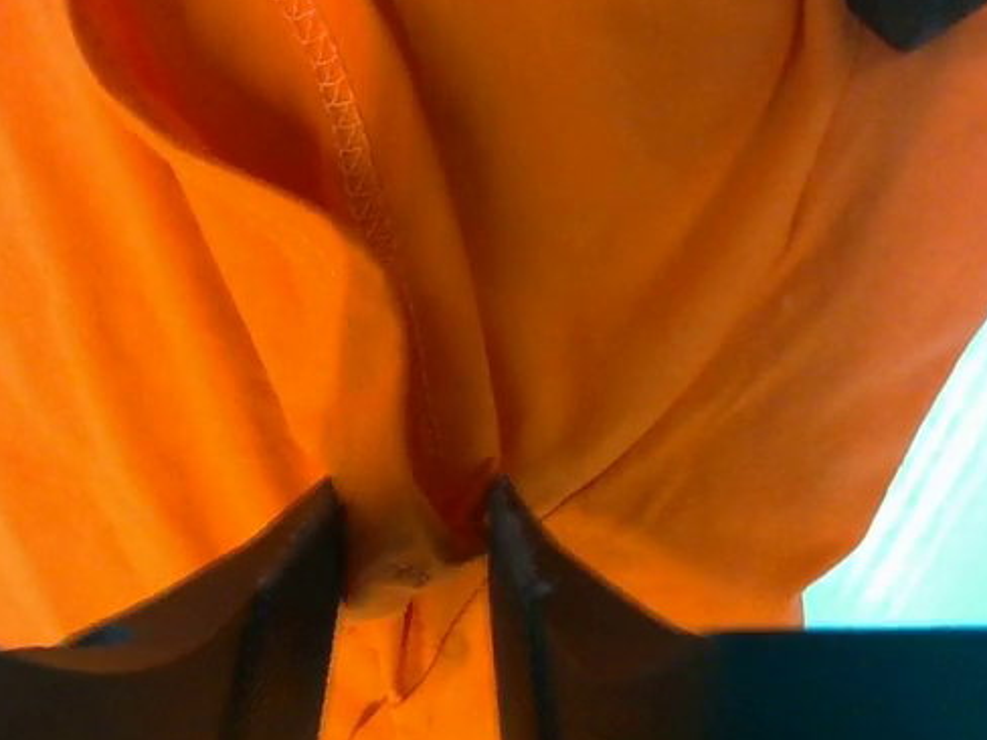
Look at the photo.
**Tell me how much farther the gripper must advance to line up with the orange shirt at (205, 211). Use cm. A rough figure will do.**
Ignoring sideways offset, the orange shirt at (205, 211) is ahead of the fingertips along the gripper's pointing direction by 4 cm.

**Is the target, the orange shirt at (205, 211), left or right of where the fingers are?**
With respect to the fingers, the orange shirt at (205, 211) is located on the left.

